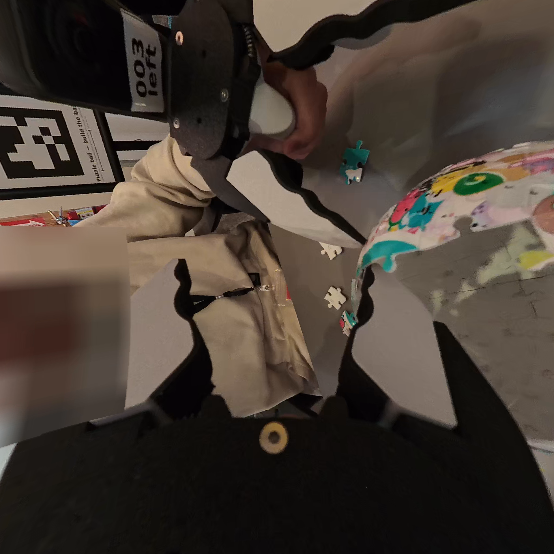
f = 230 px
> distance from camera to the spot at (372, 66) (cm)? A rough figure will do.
19 centimetres from the camera.
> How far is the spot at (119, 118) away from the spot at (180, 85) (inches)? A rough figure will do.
Roughly 45 inches.
